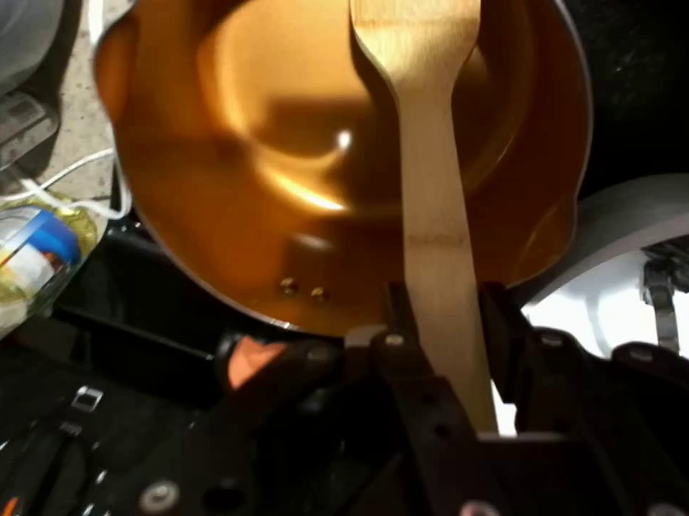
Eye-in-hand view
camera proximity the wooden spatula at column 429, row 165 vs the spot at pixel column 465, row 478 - the spot at pixel column 465, row 478
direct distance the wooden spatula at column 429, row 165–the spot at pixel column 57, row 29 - 37.6 centimeters
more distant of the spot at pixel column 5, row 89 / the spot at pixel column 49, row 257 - the spot at pixel column 49, row 257
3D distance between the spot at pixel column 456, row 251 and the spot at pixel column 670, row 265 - 31.4 centimeters
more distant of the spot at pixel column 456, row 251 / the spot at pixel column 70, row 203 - the spot at pixel column 70, row 203
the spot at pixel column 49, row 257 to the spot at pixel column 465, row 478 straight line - 48.6 centimeters
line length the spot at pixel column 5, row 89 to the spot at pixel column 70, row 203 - 10.3 centimeters
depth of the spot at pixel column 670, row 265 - 40.2 centimeters
